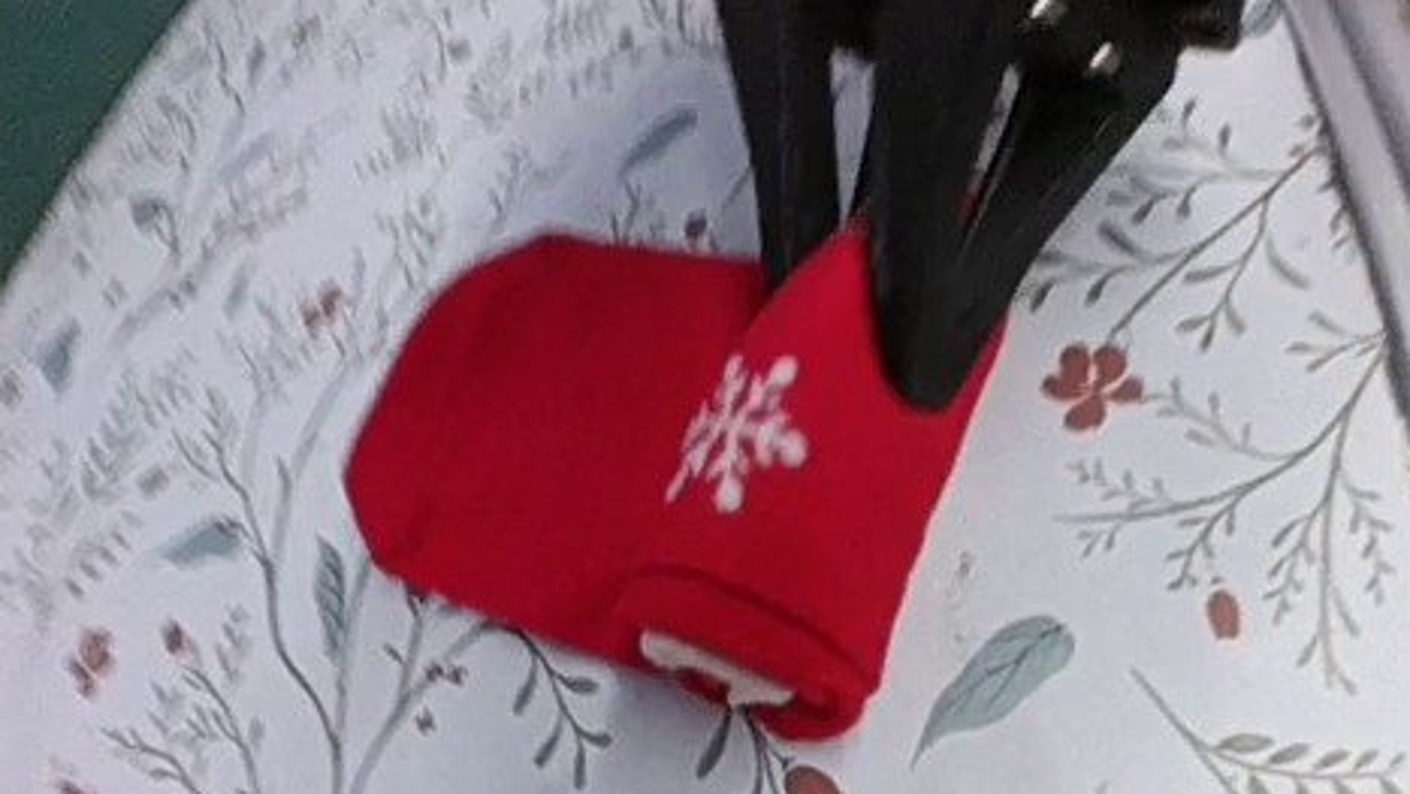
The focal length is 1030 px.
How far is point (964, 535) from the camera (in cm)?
17.0
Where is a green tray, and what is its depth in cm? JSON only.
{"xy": [16, 34], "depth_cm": 27.7}
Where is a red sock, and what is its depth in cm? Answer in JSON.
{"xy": [774, 563], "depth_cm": 13.0}
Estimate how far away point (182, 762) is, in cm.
17.5
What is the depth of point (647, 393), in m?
0.19
